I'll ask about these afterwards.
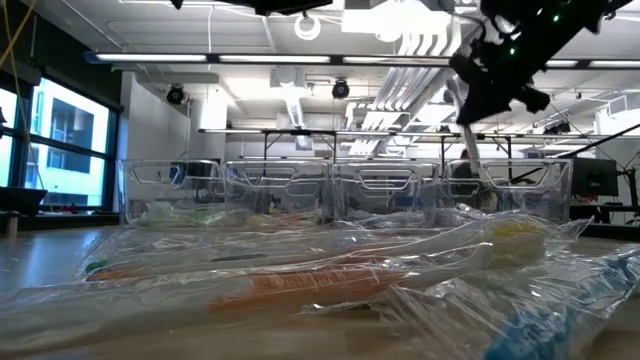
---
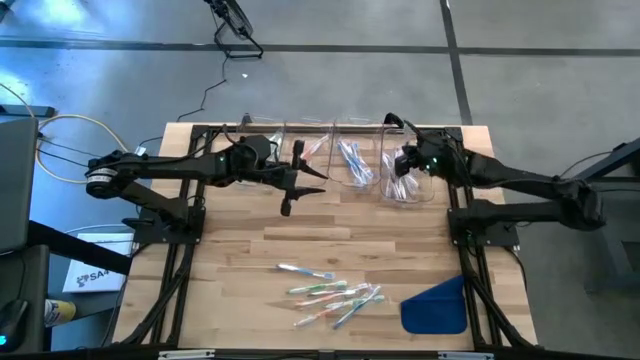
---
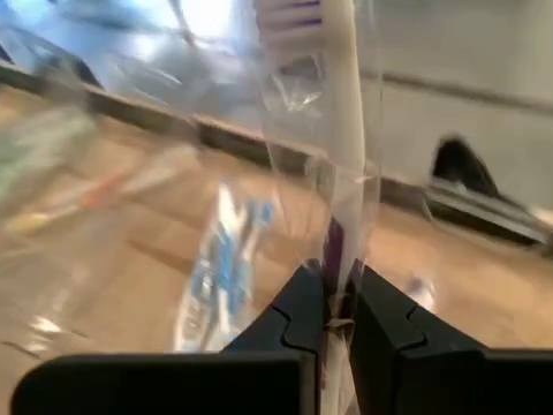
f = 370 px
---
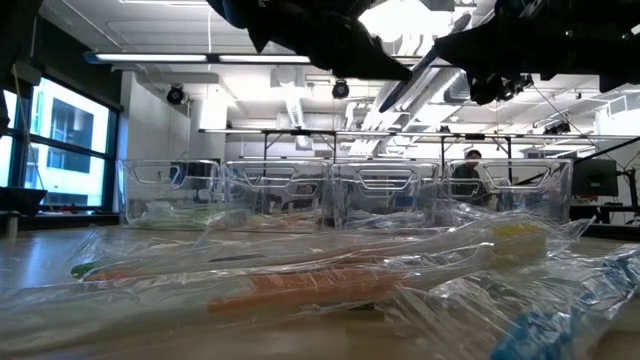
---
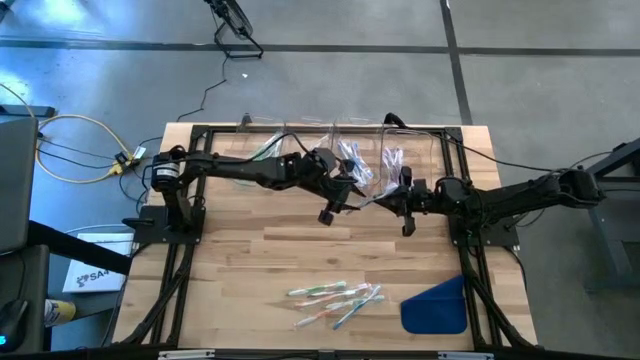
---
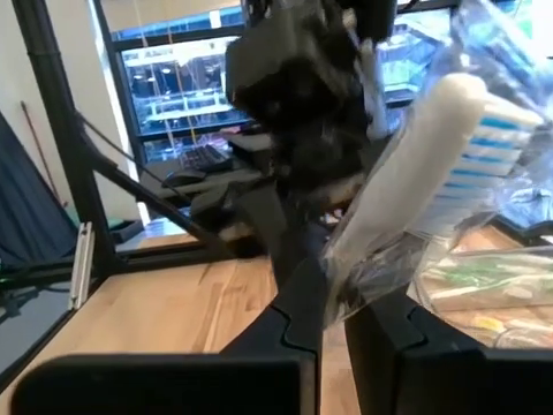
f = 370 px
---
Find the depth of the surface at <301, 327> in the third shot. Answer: roughly 6.5cm
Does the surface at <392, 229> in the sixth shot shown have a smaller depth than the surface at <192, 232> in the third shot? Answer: yes
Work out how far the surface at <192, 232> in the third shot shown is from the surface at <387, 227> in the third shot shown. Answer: roughly 18.3cm
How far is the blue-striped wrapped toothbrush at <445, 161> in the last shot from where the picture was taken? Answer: roughly 6.8cm
